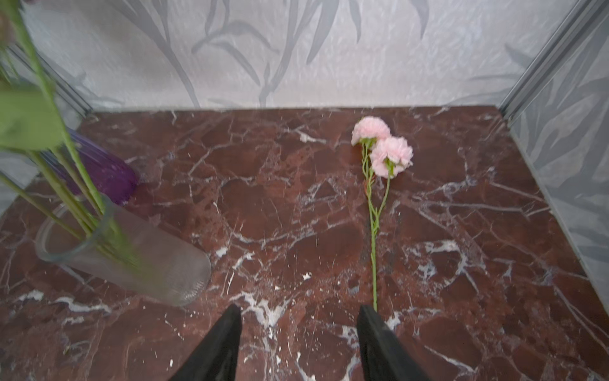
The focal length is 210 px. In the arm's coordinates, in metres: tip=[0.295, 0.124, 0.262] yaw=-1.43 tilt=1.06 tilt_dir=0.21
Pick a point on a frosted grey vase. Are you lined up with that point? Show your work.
Frosted grey vase: at (158, 260)
Going straight down, the gripper lands at: (318, 336)
Error right in the picture ~ -0.187 m
Error up in the picture ~ 0.074 m
Picture right, in the arm's axes = (cos(yaw), sin(yaw)) = (cos(-1.43), sin(-1.43)) = (0.140, -0.990)
Picture up, in the arm's axes = (-sin(yaw), cos(yaw)) = (0.990, 0.140)
Move = error right * picture right + error up * picture up = -0.187 * (0.140, -0.990) + 0.074 * (0.990, 0.140) = (0.047, 0.195) m
New position = tip + move = (0.295, 0.124) + (0.047, 0.195) = (0.342, 0.319) m
Length of the move = sqrt(0.047**2 + 0.195**2) = 0.201 m
Lined up (within 0.02 m)? 0.201 >= 0.02, so no
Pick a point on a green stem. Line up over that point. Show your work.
Green stem: at (373, 250)
Going straight down, the gripper lands at: (318, 336)
Error right in the picture ~ 0.099 m
Error up in the picture ~ 0.110 m
Picture right, in the arm's axes = (cos(yaw), sin(yaw)) = (cos(-1.43), sin(-1.43)) = (0.140, -0.990)
Picture up, in the arm's axes = (-sin(yaw), cos(yaw)) = (0.990, 0.140)
Move = error right * picture right + error up * picture up = 0.099 * (0.140, -0.990) + 0.110 * (0.990, 0.140) = (0.123, -0.083) m
New position = tip + move = (0.295, 0.124) + (0.123, -0.083) = (0.418, 0.041) m
Length of the move = sqrt(0.123**2 + (-0.083)**2) = 0.148 m
Lined up to begin with (within 0.02 m)? 0.148 >= 0.02, so no
